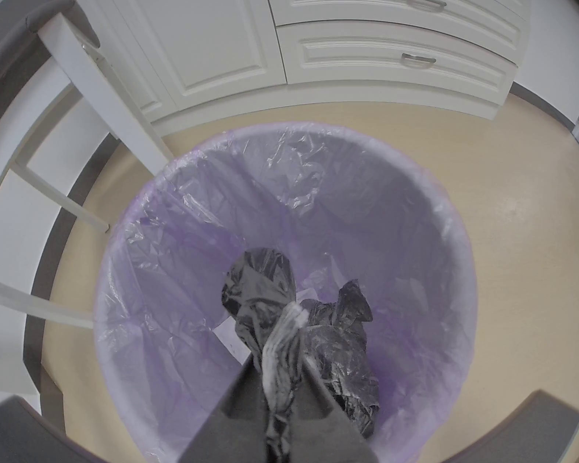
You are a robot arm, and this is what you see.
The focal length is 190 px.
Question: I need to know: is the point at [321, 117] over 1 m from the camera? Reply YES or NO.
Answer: NO.

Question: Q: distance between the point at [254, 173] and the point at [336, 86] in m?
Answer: 0.587 m.

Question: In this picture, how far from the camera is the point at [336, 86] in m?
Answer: 0.528 m.

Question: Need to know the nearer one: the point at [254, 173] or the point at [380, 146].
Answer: The point at [380, 146].

